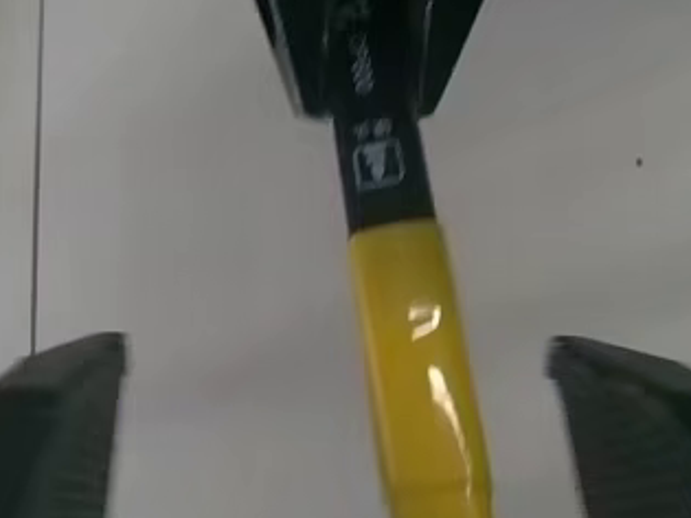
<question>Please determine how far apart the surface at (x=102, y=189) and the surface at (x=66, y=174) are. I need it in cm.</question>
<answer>1.7 centimetres</answer>
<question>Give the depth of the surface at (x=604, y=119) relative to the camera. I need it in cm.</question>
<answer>19.0 centimetres</answer>
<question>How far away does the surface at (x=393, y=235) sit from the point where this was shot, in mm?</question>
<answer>99 millimetres</answer>
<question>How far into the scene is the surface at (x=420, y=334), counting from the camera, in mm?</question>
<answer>93 millimetres</answer>
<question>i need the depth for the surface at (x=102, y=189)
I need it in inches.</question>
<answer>9.8 inches</answer>
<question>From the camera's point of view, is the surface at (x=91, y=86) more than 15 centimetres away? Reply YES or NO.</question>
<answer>YES</answer>
